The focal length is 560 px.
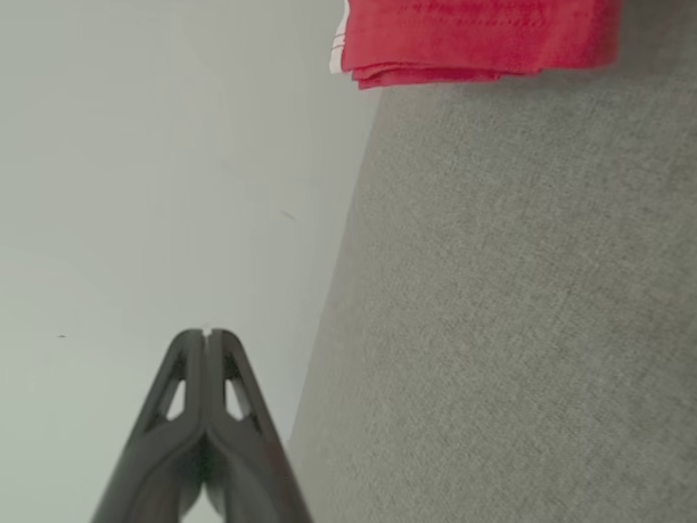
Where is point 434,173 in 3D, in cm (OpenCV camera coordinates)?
(3.8, -4.0, 27.7)

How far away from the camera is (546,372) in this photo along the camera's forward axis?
197 mm

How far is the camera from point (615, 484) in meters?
0.170

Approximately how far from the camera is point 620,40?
0.185m

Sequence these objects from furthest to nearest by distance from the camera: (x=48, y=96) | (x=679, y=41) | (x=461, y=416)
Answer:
(x=48, y=96), (x=461, y=416), (x=679, y=41)

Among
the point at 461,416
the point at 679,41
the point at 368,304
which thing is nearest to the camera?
the point at 679,41

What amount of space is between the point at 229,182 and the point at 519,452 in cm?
39.4

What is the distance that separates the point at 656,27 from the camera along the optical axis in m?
0.174

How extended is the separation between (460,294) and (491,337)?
26mm

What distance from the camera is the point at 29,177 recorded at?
0.483m

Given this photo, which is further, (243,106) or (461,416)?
(243,106)

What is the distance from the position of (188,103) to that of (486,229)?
34.9 cm

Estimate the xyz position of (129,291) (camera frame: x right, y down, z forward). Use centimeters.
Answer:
(-22.3, 3.3, 55.2)

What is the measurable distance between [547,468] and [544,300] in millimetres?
53

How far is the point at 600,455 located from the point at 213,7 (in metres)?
0.440

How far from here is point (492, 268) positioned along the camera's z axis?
0.229 m

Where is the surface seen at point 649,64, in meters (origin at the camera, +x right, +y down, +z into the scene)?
(0.081, -0.054, 0.175)

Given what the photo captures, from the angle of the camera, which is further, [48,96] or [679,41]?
[48,96]

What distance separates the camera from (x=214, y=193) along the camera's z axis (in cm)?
53.2

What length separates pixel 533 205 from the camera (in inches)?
8.35

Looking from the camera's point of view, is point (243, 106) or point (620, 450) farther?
point (243, 106)

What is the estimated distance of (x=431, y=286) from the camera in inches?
10.54

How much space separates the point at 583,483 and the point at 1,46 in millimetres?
498
